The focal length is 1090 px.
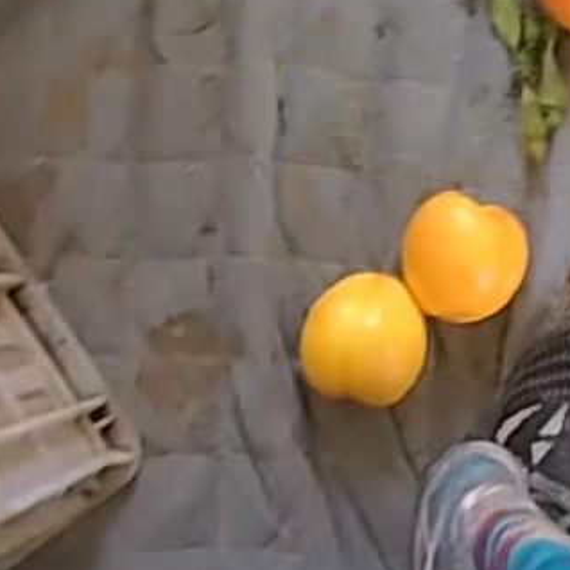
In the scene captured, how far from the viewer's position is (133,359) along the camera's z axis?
599 millimetres

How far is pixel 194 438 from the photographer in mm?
603

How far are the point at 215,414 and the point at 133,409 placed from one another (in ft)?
0.145

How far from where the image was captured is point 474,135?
1.941 ft

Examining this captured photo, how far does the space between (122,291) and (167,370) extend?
49 mm

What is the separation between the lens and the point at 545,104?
0.575 meters

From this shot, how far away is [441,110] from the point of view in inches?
23.13

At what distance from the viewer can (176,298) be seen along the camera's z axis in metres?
0.605

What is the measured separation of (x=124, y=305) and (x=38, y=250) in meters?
0.053

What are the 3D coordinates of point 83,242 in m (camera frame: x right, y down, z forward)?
(-0.106, -0.023, 0.597)

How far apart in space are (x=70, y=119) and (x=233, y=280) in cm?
12.6

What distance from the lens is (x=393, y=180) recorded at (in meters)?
0.591

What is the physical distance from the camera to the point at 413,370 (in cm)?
55.5

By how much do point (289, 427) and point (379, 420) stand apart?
4.9cm

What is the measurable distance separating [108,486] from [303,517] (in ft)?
0.337

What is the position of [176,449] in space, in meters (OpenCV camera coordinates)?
(-0.057, 0.088, 0.601)

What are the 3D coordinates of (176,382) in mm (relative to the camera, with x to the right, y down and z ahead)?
(-57, 52, 602)

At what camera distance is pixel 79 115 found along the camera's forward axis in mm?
601
